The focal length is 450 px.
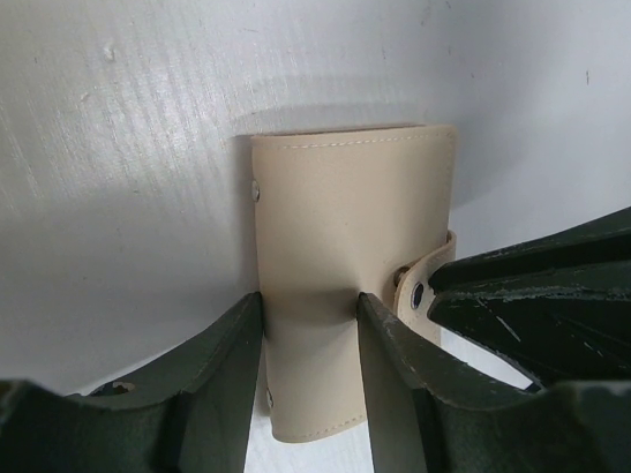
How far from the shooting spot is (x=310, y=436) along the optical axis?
0.515ft

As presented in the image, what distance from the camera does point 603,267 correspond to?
0.130m

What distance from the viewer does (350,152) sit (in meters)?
0.138

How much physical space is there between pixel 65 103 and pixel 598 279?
0.485ft

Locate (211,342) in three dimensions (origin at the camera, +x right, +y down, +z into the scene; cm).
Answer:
(-2.3, 2.4, 10.0)

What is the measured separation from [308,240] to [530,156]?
0.442 ft

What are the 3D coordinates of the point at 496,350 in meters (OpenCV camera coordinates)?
(0.060, 0.038, 0.148)

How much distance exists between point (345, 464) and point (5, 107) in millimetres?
176

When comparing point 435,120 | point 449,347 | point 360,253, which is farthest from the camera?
point 449,347

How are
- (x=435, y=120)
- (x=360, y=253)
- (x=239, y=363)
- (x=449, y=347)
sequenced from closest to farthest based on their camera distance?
(x=239, y=363) → (x=360, y=253) → (x=435, y=120) → (x=449, y=347)

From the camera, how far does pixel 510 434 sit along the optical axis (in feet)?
0.136

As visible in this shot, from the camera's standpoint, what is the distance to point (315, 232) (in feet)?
0.454

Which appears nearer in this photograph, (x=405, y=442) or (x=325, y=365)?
(x=405, y=442)

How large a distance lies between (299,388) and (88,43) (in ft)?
0.387

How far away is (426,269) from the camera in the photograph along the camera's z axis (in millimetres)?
163

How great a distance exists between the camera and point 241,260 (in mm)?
143

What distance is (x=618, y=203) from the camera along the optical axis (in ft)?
0.888

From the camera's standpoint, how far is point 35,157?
10.7cm

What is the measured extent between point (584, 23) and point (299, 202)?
0.581 ft

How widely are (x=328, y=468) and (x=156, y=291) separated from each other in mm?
111

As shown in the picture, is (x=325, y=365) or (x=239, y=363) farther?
(x=325, y=365)

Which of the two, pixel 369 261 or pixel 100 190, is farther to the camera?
pixel 369 261

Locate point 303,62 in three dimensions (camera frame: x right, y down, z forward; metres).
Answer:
(-0.004, -0.053, 0.141)
